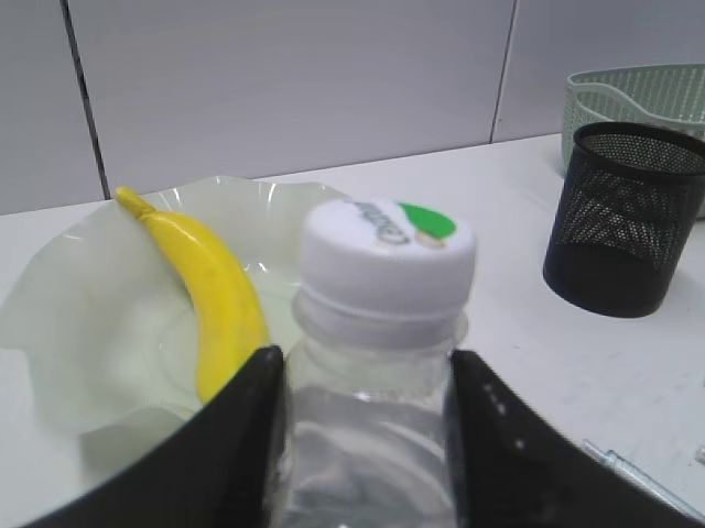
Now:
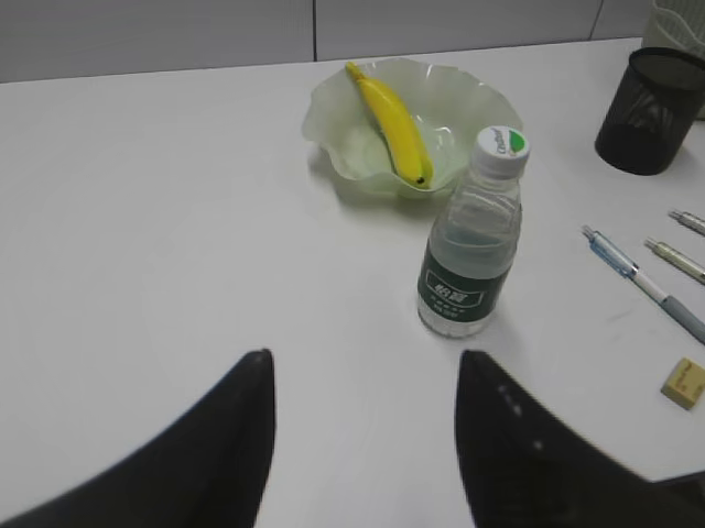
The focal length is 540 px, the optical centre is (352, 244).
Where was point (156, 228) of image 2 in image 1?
out of view
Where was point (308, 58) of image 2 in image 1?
[97, 197]
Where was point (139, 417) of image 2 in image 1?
out of view
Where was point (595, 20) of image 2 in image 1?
[493, 117]
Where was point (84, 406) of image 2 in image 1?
out of view
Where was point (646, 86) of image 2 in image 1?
[611, 177]
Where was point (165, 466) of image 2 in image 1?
on the gripper
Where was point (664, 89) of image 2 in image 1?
[645, 178]
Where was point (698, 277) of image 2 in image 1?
out of view
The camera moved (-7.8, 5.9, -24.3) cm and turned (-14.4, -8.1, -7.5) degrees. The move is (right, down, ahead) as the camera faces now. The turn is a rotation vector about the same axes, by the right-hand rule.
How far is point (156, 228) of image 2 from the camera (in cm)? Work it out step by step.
Match in image 1: out of view, so can't triangulate
Depth by eye ≈ 48.6 cm
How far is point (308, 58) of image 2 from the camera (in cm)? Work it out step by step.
Match in image 1: (97, 197)
Lens distortion: small
Corrected for the turn = (97, 197) rotated by (14.4, 8.1, 7.5) degrees = (190, 32)
Parallax in x = 190 − 308 = -118 px
Pixels from centre = 190 − 352 = -162 px
Depth = (focal length × move right − pixels from centre × move ahead) ÷ parallax = (540 × (-7.8) − (-162) × (-24.3)) ÷ (-118) = (-4212 − 3936.6) ÷ (-118) = -8148.6 ÷ (-118) = 69.1 cm
